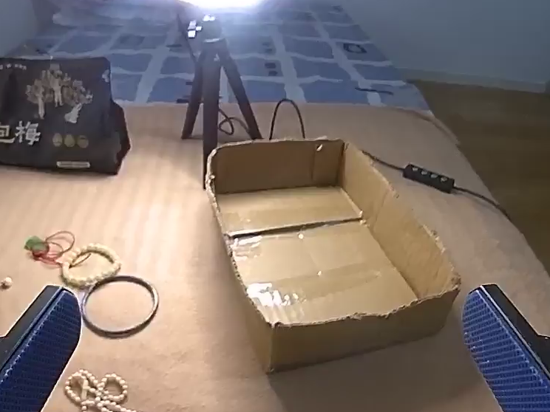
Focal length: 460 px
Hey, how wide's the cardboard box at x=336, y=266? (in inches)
About 7.1 inches, judging by the image.

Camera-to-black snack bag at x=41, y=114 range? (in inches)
It's roughly 20.7 inches from the lens.

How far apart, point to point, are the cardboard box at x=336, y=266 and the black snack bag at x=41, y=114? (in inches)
approx 15.9 inches

